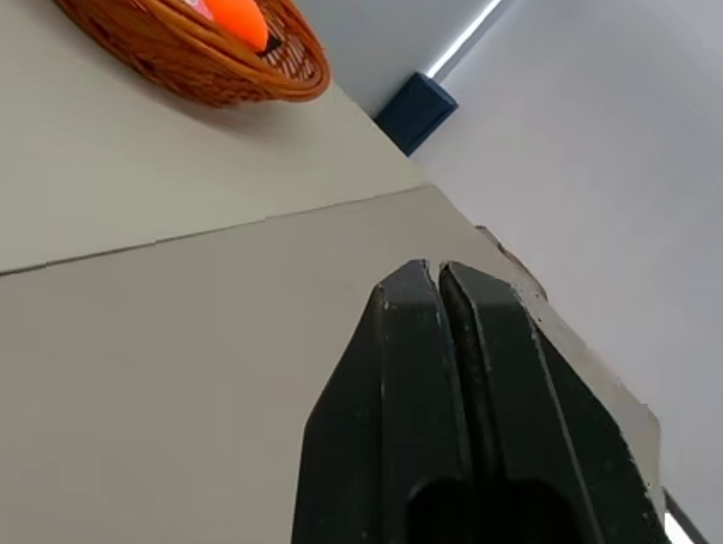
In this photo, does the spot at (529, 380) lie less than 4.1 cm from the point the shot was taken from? Nope.
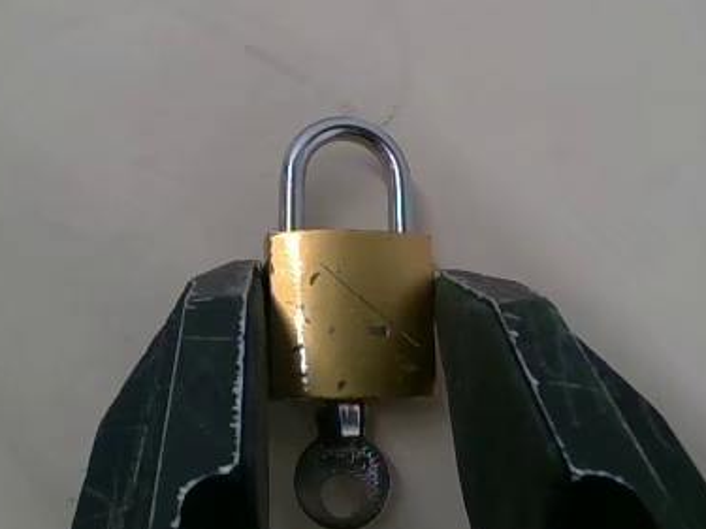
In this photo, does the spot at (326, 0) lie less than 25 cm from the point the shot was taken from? Yep.
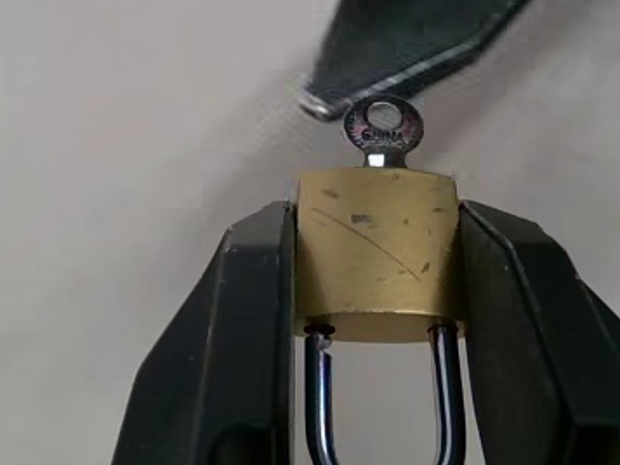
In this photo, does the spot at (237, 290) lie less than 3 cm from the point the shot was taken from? Nope.
